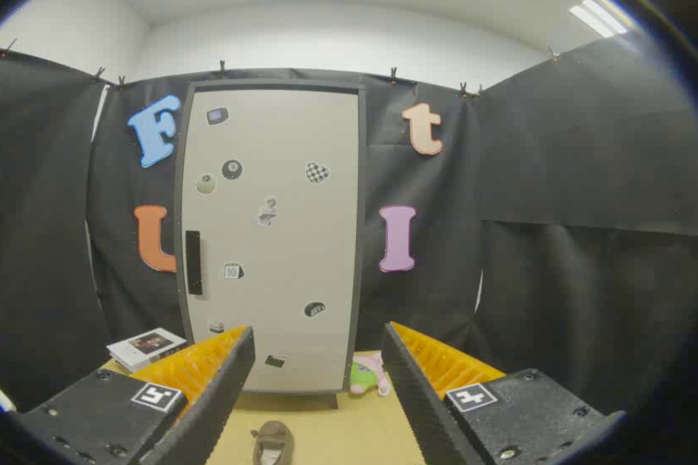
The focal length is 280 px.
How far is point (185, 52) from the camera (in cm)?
111.0
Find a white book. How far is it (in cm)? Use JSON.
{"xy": [147, 347], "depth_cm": 73.7}
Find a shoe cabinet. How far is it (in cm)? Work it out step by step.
Location: (271, 237)
Edge pixels: (174, 232), (362, 239)
Size in the image = sqrt((362 - 174)^2 + (239 - 232)^2) = 188 px
Physical size: about 39.5 cm
Depth = focal length * physical size / size in the image = 280 * 39.5 / 188 = 58.8 cm
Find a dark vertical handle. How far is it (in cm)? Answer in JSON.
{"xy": [194, 262], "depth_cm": 52.5}
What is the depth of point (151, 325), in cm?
103.5
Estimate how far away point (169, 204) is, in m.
1.042
